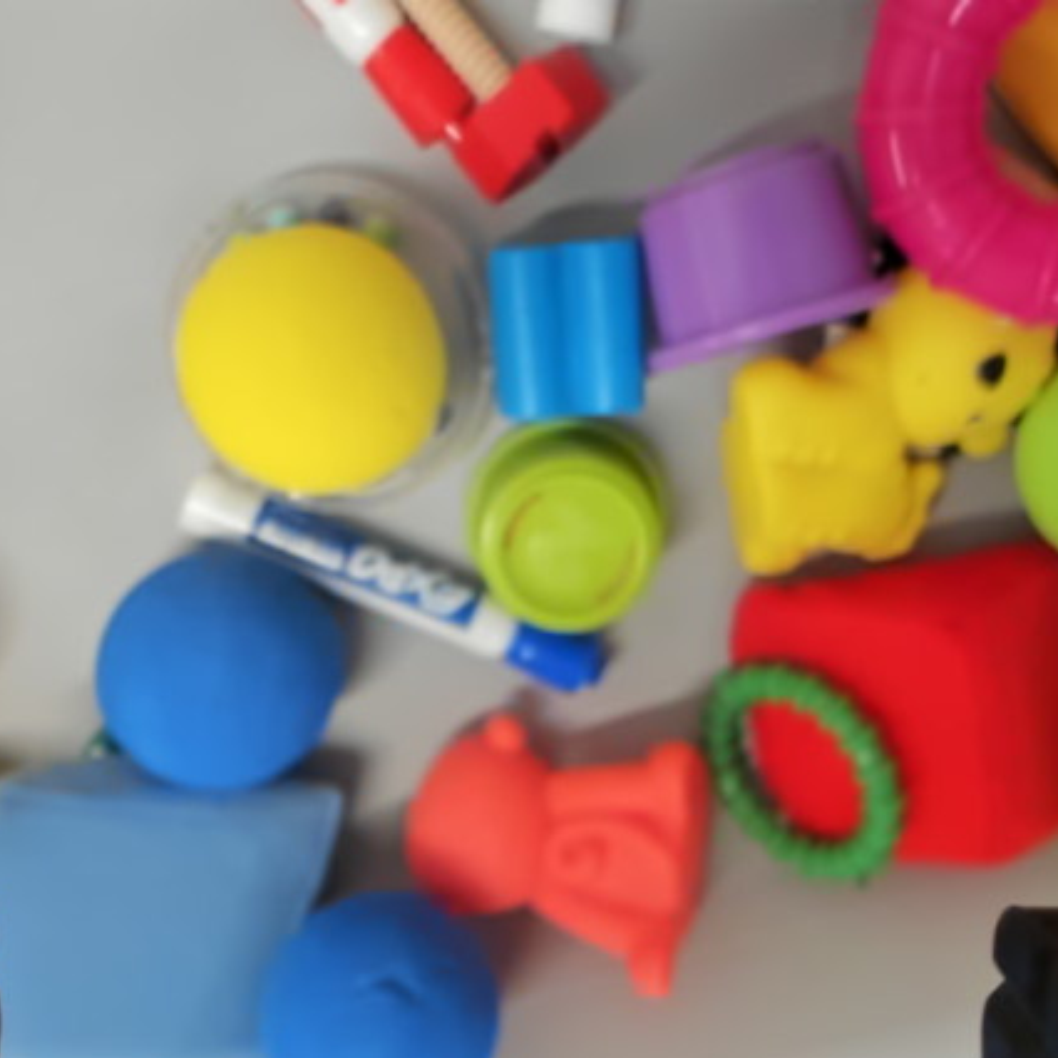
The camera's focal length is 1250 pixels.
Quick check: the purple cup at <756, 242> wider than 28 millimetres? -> Yes.
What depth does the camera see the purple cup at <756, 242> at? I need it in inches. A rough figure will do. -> 11 inches.
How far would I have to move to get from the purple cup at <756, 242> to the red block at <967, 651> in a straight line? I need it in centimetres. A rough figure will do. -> 11 centimetres.
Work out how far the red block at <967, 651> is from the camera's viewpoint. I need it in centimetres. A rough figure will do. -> 30 centimetres.
